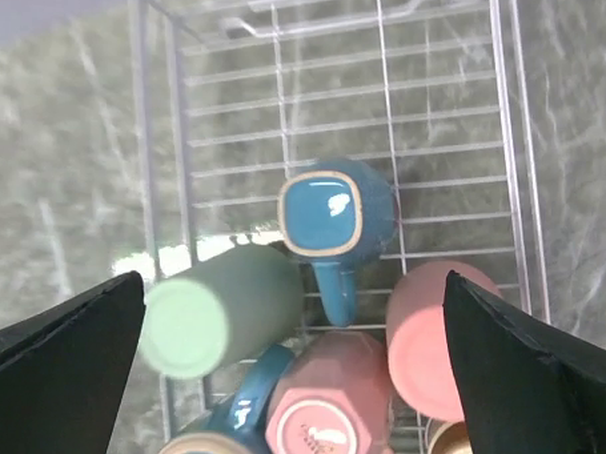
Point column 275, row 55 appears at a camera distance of 0.469 metres.
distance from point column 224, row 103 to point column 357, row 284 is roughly 0.204 metres
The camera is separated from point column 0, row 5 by 0.483 metres.
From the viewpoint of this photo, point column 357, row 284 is 0.453 metres away.
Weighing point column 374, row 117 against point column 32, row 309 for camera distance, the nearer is point column 374, row 117.
